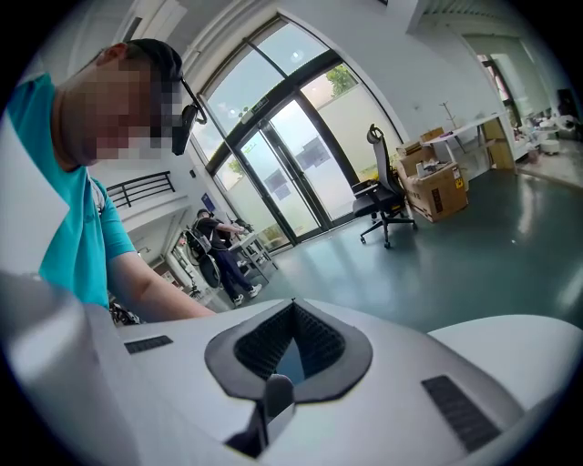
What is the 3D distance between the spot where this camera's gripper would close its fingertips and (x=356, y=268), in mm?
1414

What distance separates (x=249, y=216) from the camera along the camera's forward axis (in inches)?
124.80

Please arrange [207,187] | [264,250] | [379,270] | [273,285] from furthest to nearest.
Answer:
[207,187]
[264,250]
[273,285]
[379,270]

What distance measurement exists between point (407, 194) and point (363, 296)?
1.499m

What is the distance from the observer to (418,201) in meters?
1.245

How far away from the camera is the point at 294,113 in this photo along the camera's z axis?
1.918 meters

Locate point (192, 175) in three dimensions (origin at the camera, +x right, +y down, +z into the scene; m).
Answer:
(-2.407, -1.386, 2.729)

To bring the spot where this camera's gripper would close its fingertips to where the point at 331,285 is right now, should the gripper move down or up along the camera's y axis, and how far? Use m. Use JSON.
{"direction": "down", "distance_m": 0.483}

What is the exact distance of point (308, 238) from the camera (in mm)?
2873

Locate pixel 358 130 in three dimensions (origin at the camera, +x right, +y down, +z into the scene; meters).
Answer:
(1.019, -1.599, 1.736)

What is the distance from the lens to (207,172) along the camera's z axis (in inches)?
114.34

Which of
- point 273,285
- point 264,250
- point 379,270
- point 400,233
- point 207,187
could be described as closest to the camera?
point 379,270

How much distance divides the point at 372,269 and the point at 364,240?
53.3 cm

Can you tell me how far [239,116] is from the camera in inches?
83.34

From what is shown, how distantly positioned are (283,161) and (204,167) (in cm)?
211.7

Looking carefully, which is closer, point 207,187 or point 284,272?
point 284,272

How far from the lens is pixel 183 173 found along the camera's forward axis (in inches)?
113.26

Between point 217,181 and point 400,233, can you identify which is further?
point 217,181

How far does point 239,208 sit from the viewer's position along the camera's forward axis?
3.177 m

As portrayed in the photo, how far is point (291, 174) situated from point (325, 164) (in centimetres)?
64.6

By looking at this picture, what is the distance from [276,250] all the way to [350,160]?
2.442 metres

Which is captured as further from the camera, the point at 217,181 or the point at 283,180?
the point at 217,181

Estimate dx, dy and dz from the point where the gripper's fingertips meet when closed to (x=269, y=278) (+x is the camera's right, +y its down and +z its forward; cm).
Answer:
(-40.7, 74.8, 219.1)

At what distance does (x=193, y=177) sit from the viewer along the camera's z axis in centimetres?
275.6

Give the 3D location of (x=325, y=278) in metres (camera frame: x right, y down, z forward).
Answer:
(0.365, 0.508, 1.480)

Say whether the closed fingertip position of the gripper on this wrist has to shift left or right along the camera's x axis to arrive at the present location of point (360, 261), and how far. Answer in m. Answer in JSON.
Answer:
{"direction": "right", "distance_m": 0.723}

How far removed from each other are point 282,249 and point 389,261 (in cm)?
235.3
